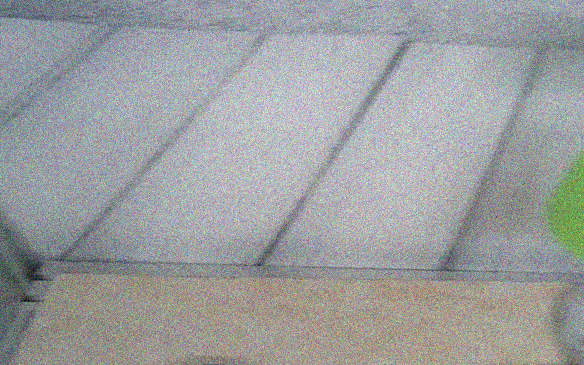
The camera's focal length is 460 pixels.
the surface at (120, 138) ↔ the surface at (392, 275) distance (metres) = 0.298
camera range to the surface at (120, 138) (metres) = 0.460
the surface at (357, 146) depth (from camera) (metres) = 0.453
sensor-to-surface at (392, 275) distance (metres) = 0.501
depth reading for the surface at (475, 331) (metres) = 0.438
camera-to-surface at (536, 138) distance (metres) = 0.433
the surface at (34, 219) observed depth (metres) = 0.508
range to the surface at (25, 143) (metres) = 0.463
